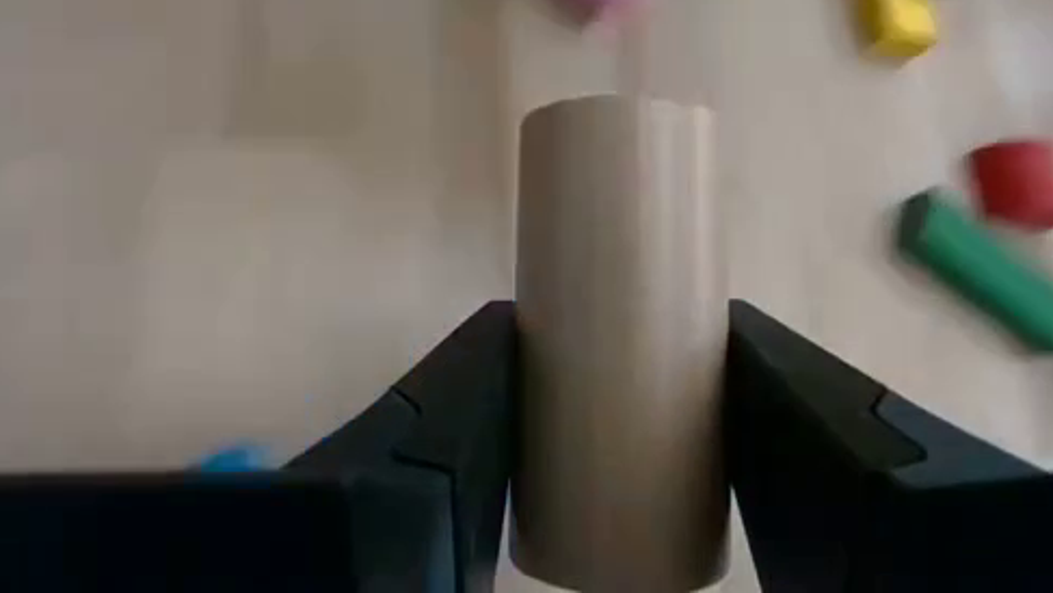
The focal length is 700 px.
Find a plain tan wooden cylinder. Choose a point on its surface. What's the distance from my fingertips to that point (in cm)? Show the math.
Where the fingertips would meet: pixel (617, 325), depth ≈ 10.9 cm
Plain tan wooden cylinder: pixel (621, 496), depth ≈ 8.2 cm
Forward = object depth - fingertip depth = 8.2 - 10.9 = -2.7 cm
Right of the fingertips ≈ -0.2 cm
Down from the fingertips ≈ 1.6 cm
Straight-line distance = sqrt(forward^2 + right^2 + down^2) = sqrt((-2.7)^2 + (-0.2)^2 + 1.6^2) = 3.1 cm
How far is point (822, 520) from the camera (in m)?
0.068
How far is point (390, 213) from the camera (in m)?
0.182
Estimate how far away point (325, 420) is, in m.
0.159
